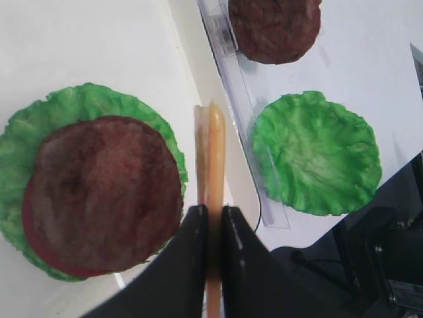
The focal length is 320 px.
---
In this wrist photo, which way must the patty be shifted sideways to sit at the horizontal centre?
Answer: Right.
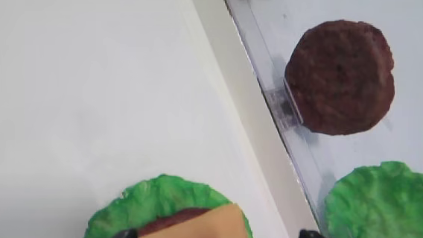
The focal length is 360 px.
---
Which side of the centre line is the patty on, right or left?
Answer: Right.
